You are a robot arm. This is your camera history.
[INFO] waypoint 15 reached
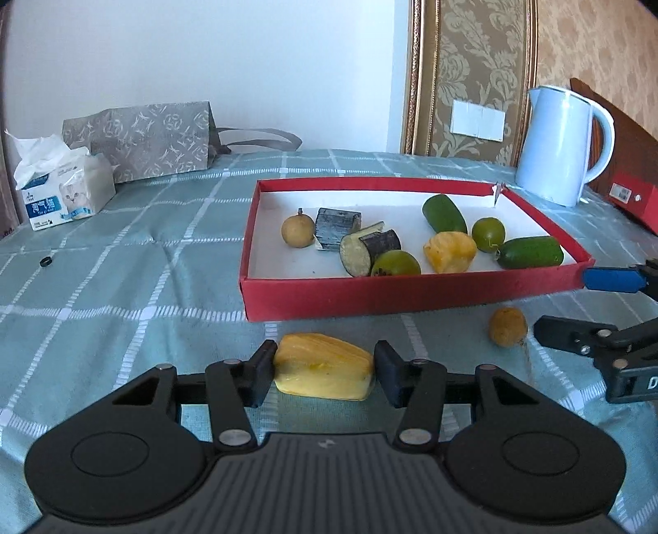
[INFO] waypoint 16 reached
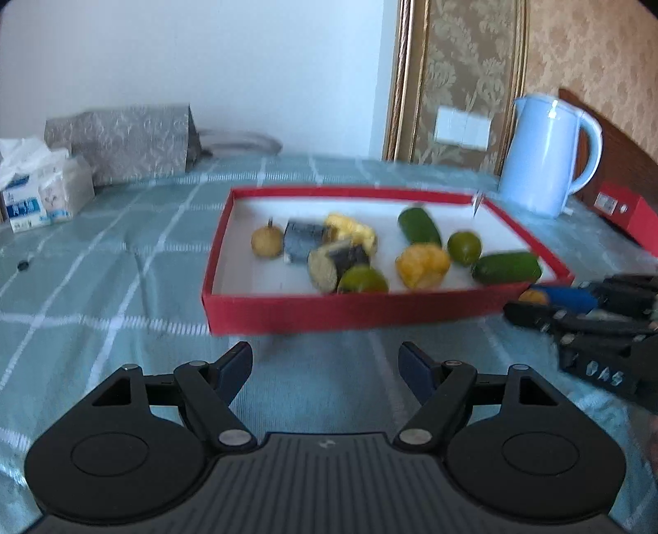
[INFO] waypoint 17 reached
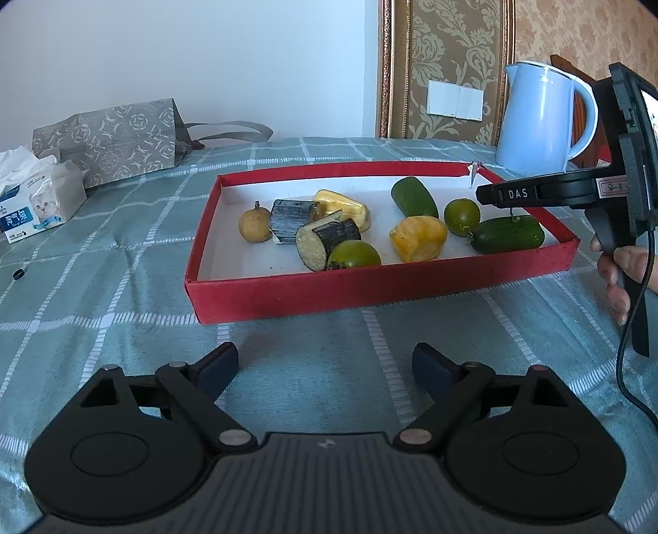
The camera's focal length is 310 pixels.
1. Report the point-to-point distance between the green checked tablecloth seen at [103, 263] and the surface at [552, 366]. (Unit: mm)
approximately 359 millimetres
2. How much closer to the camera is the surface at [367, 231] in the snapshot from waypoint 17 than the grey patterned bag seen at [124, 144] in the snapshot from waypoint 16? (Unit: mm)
121 millimetres
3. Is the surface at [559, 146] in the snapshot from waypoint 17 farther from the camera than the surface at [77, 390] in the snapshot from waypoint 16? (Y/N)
Y
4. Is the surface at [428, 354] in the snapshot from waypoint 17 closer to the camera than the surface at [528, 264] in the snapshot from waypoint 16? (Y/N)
Y
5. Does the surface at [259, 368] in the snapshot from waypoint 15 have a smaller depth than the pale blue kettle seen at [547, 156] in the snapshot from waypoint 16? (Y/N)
Y
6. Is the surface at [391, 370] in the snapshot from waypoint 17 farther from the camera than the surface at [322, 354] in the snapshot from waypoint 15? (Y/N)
Y
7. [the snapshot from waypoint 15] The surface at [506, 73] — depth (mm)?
approximately 589 millimetres
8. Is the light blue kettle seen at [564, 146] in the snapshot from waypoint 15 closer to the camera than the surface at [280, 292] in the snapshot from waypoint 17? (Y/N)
N
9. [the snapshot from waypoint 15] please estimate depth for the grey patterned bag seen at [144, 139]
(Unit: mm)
approximately 405 millimetres
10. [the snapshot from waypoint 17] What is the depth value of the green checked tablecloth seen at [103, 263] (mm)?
approximately 227 millimetres
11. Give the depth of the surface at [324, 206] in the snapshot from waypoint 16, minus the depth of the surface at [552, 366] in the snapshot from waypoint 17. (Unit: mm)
193 millimetres
